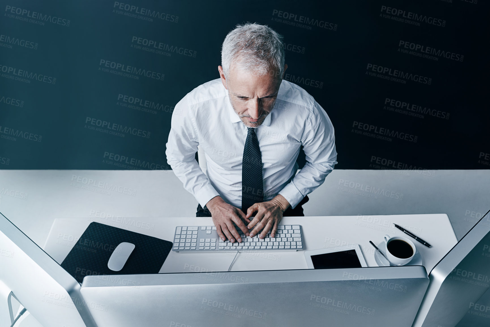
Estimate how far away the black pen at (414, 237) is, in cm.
131.4
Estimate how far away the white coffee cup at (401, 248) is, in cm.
114.7
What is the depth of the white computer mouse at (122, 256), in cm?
121.0
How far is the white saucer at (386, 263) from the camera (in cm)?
121.3
